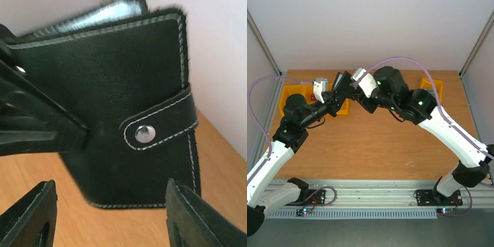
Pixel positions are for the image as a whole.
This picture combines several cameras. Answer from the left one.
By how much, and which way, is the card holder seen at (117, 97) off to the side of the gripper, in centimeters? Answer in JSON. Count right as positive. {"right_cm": 0.3}
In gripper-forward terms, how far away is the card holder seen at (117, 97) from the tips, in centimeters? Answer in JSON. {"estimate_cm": 3.5}
